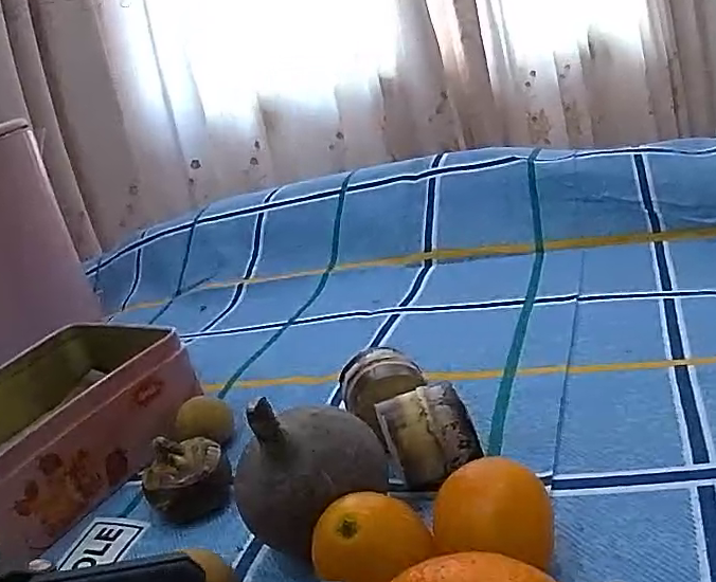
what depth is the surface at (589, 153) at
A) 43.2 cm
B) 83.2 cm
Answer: A
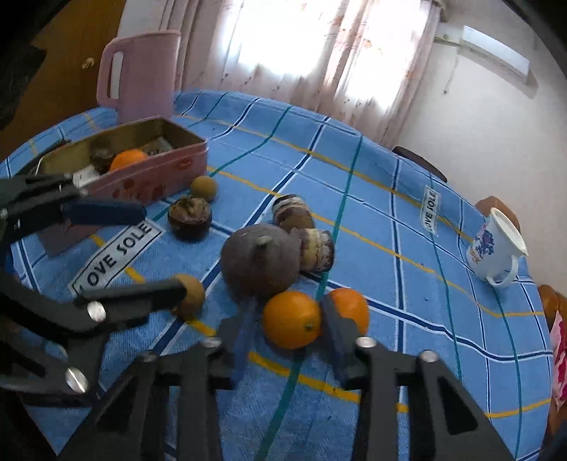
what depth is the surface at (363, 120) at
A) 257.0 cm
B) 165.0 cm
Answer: B
